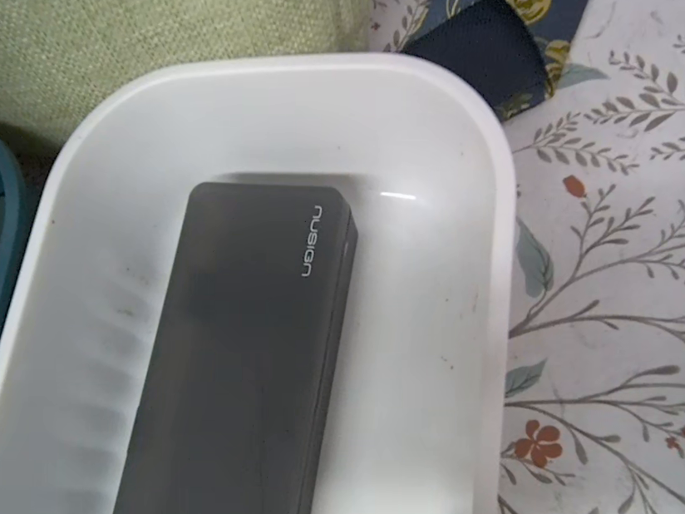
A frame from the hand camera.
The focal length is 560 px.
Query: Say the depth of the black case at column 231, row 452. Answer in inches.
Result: 7.7 in
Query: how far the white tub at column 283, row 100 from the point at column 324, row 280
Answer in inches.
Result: 2.4 in
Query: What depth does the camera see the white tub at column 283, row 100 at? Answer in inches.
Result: 8.3 in
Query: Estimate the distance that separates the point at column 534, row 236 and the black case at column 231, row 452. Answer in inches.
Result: 5.5 in
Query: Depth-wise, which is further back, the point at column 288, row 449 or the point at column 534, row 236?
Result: The point at column 534, row 236
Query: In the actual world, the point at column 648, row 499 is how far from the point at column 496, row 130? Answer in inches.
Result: 5.0 in
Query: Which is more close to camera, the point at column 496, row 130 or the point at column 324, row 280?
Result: The point at column 496, row 130
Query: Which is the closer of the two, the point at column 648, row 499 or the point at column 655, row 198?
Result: The point at column 648, row 499
